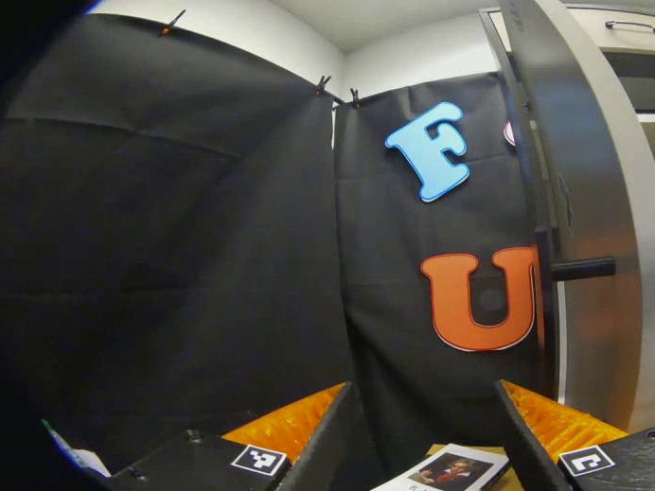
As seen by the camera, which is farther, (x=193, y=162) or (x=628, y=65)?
(x=193, y=162)

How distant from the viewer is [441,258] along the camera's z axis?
79.4 centimetres

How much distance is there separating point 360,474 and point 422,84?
1.51m

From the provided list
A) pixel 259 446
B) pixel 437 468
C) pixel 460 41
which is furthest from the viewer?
pixel 460 41

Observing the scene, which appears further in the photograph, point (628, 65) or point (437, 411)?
point (437, 411)

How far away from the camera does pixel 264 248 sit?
0.77 m

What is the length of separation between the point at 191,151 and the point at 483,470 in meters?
1.05

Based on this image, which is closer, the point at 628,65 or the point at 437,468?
the point at 628,65

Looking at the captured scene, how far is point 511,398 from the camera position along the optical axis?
98 mm

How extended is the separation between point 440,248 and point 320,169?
458 mm

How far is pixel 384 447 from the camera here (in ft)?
2.65

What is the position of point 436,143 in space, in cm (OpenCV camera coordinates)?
(32.2, -37.1, 85.7)

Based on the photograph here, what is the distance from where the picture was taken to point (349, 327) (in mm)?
892

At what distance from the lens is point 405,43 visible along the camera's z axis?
1.36m

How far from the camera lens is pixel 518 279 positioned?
26.09 inches

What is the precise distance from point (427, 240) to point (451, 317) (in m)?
0.26

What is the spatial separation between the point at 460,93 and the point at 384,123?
286 millimetres

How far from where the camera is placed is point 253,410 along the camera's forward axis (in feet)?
2.08

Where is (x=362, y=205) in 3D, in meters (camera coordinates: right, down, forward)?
(0.107, -0.140, 0.932)

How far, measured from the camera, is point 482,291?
72.4 centimetres

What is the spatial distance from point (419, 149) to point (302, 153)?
368 mm

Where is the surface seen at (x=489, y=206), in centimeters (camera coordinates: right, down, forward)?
(44.5, -12.9, 74.9)

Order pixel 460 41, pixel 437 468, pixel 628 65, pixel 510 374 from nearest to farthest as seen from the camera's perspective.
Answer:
pixel 628 65 → pixel 437 468 → pixel 510 374 → pixel 460 41
